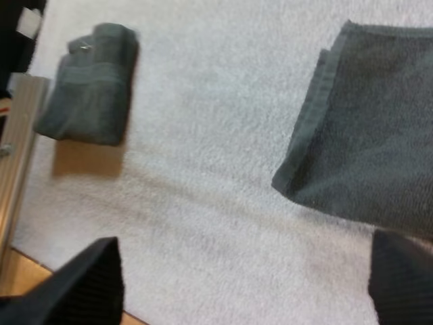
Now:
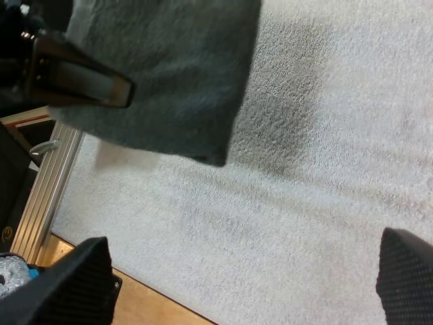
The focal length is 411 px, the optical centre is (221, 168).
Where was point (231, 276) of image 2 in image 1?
[209, 300]
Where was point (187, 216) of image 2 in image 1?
[157, 232]
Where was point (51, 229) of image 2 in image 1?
[10, 243]
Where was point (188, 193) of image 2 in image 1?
[156, 206]
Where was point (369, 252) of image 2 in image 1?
[358, 276]
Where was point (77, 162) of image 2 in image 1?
[32, 169]
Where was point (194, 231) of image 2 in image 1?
[166, 249]
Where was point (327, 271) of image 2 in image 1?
[312, 296]
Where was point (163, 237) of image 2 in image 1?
[132, 255]
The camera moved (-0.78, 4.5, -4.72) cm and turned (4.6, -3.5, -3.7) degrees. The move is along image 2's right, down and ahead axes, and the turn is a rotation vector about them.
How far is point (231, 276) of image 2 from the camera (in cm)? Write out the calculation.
In image 1: (209, 300)
Lens distortion: small
Corrected for the turn = (209, 300) rotated by (-4.6, 3.5, 3.7) degrees = (224, 337)
Shift in y = 337 - 276 = 61 px
Pixels from centre = 337 - 168 = 169 px
Depth = (focal length * move down - pixels from centre * move ahead) / shift = (411 * 4.5 - 169 * (-4.72)) / 61 = (1849.5 - (-797.68)) / 61 = 2647.18 / 61 = 43.4 cm
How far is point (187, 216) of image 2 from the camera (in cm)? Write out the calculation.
In image 1: (157, 232)
Lens distortion: small
Corrected for the turn = (157, 232) rotated by (-4.6, 3.5, 3.7) degrees = (177, 262)
Shift in y = 262 - 216 = 46 px
Pixels from centre = 262 - 168 = 94 px
Depth = (focal length * move down - pixels from centre * move ahead) / shift = (411 * 4.5 - 94 * (-4.72)) / 46 = (1849.5 - (-443.68)) / 46 = 2293.18 / 46 = 49.9 cm
